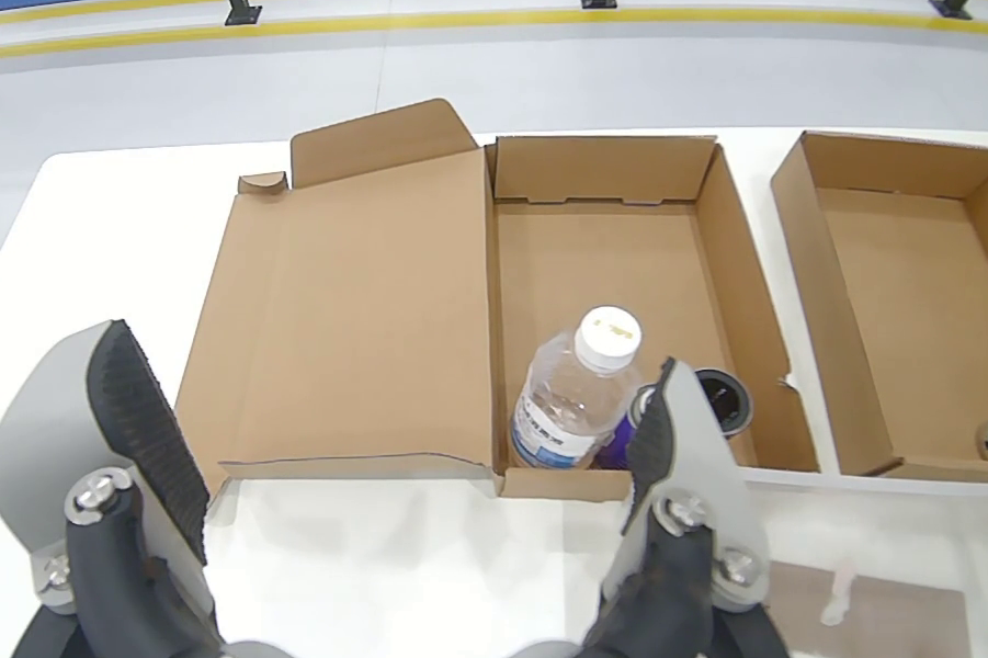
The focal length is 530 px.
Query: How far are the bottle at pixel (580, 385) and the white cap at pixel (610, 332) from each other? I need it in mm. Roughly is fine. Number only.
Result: 38
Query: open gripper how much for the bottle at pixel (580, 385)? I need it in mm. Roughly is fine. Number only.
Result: 59
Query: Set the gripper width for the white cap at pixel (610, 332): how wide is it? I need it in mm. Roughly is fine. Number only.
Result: 30
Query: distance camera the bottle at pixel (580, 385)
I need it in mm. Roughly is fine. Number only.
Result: 288
